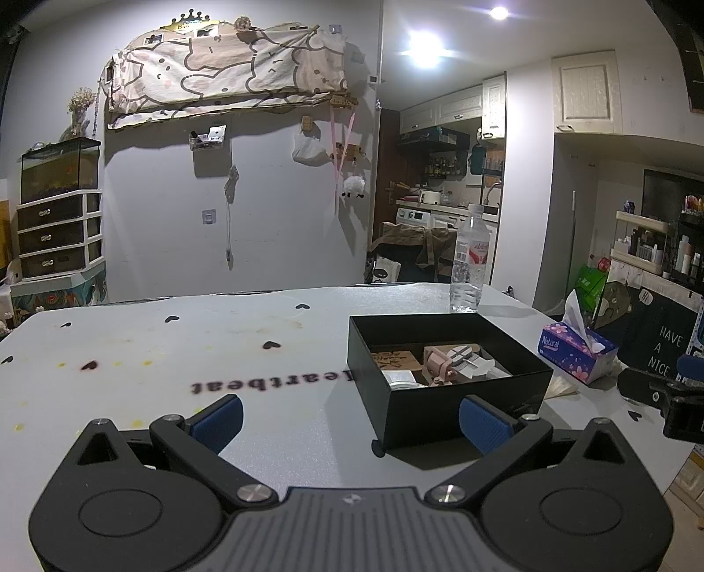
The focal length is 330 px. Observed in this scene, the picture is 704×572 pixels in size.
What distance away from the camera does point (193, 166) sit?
41.24 inches

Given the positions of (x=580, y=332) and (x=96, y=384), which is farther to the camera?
(x=580, y=332)

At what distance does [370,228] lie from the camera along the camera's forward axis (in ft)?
4.54

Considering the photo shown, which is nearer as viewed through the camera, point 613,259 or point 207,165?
point 207,165

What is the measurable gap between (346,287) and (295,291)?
0.388 feet

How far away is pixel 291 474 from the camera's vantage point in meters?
0.26

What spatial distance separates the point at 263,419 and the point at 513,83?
2.33 m

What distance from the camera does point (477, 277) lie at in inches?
24.87

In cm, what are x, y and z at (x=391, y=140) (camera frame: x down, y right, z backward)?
(-197.1, 43.8, -318.8)

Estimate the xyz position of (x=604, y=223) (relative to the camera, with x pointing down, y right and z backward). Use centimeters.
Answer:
(-63.3, 164.5, -160.3)

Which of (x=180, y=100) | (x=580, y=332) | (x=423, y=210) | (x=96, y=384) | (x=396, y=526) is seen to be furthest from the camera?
(x=423, y=210)

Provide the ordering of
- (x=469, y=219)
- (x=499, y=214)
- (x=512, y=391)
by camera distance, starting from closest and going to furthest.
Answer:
1. (x=512, y=391)
2. (x=469, y=219)
3. (x=499, y=214)

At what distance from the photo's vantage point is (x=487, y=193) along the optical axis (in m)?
2.48

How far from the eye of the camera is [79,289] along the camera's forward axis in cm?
83.0

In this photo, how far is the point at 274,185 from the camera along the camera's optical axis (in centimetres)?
117.7

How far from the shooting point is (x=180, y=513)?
49mm

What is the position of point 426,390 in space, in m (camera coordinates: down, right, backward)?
(0.059, 0.065, -0.276)

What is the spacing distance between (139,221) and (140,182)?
0.509 feet

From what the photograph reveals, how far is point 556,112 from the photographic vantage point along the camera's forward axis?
1.28 metres

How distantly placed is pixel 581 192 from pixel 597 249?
408mm

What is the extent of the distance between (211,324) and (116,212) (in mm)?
930

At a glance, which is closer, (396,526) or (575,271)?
(396,526)

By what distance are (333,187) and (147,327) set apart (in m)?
0.96
